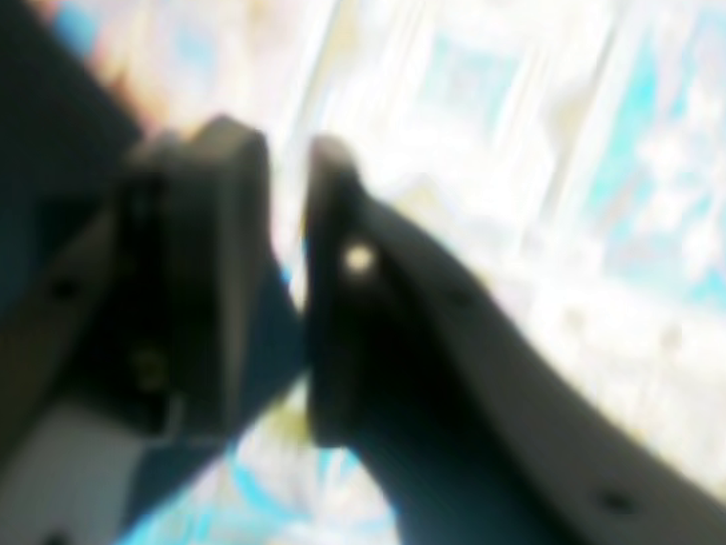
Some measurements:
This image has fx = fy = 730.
Distance of the spot at (246, 52) relative to the spot at (594, 271)? Answer in a sentence. The actual distance between the spot at (594, 271) and the spot at (246, 52) is close to 11.6 cm.
Let me know the depth of the spot at (246, 52). Answer in a sentence. The spot at (246, 52) is at a depth of 18.1 cm.
Depth-wise, which is further back, the spot at (320, 122) or the spot at (718, 178)? Answer in a sentence. Measured from the camera, the farther of the spot at (320, 122) and the spot at (718, 178) is the spot at (718, 178).
For my depth test, please say which of the spot at (517, 262) and the spot at (134, 88) is the farther object. Answer in a sentence. Depth comparison of the spot at (517, 262) and the spot at (134, 88): the farther is the spot at (517, 262).
need distance the spot at (517, 262) to the spot at (134, 88)
Answer in a sentence. As the crow flies, the spot at (517, 262) to the spot at (134, 88) is 11.5 cm.
Determine whether the spot at (713, 226) is located at a distance greater than 11 cm from the camera. yes
